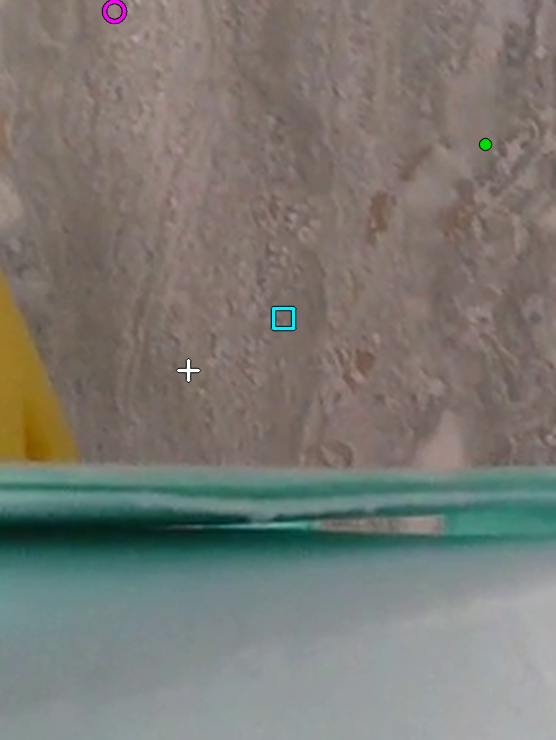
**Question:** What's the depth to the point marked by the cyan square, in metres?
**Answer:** 0.234

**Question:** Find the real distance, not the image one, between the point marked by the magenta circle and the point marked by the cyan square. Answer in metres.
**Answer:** 0.071

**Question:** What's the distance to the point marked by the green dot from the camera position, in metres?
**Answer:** 0.242

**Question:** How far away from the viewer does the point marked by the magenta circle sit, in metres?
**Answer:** 0.224

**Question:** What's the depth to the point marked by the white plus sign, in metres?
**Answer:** 0.231

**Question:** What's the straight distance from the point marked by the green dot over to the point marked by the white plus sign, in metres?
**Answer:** 0.087

